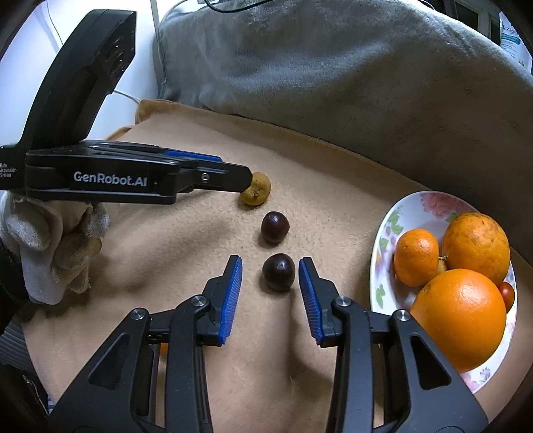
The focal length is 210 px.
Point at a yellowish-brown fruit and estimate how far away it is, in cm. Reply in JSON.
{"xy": [258, 191], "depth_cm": 17.1}
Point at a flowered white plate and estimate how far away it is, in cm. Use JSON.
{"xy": [430, 211], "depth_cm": 14.0}
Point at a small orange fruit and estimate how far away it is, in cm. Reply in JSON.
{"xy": [417, 247], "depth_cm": 9.8}
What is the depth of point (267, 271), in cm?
12.9
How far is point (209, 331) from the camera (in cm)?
6.1
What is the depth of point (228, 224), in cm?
17.0
